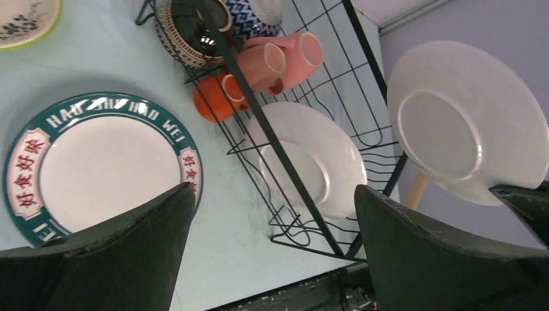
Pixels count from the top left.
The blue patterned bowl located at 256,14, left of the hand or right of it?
left
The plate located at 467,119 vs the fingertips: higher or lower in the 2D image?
higher
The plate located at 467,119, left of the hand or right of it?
right
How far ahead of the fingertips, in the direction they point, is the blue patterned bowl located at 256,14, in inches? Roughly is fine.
15
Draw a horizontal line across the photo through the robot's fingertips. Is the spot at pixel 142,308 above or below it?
below
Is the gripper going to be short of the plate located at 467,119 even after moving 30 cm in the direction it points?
no
